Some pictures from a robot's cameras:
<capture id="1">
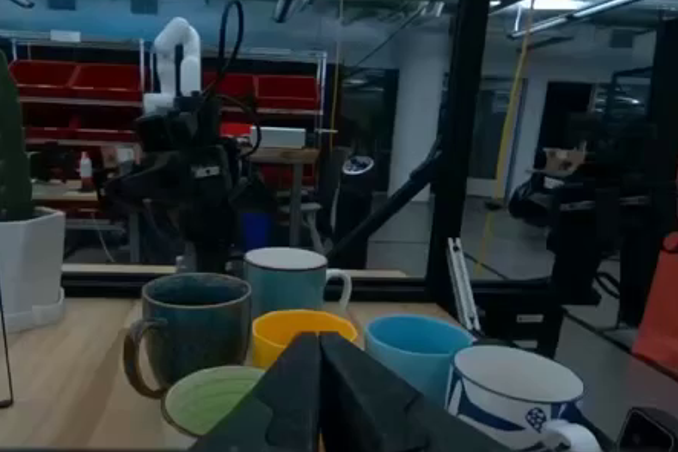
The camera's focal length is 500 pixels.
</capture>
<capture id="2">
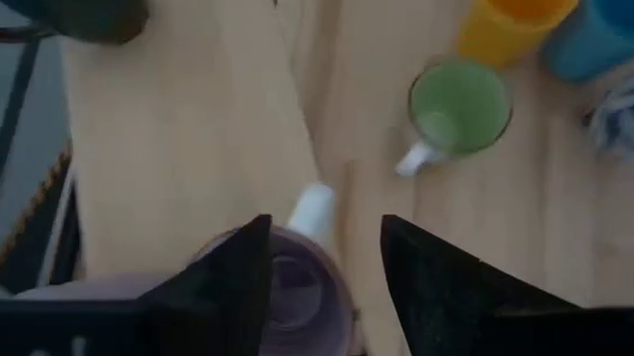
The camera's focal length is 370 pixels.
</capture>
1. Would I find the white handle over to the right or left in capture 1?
Right.
